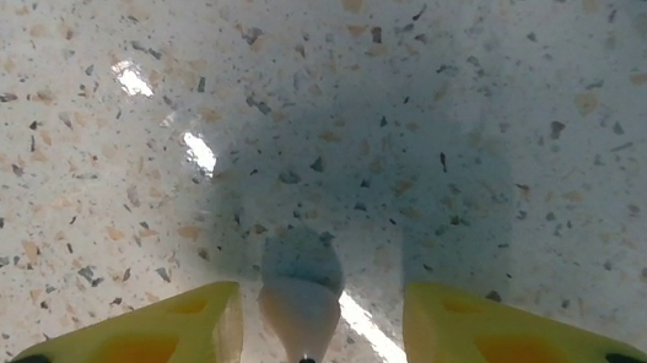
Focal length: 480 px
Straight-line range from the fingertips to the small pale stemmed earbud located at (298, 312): 0.2 inches.
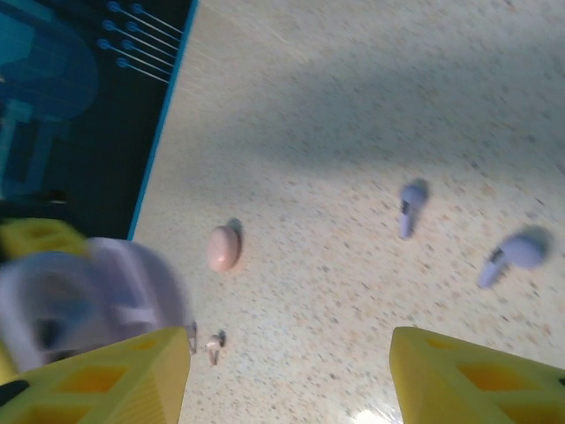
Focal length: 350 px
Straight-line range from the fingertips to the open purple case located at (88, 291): 2.2 inches.
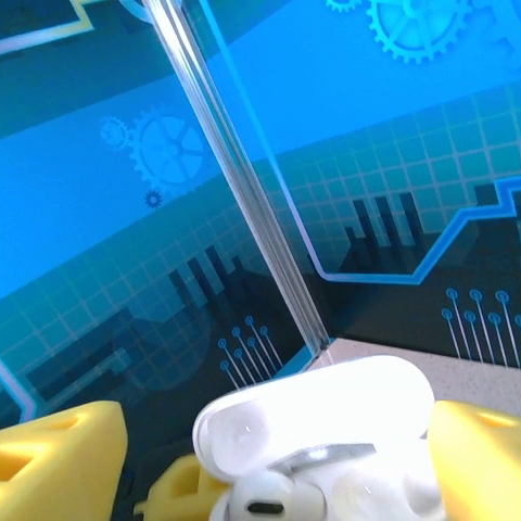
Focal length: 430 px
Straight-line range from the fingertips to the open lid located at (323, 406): 0.6 inches.
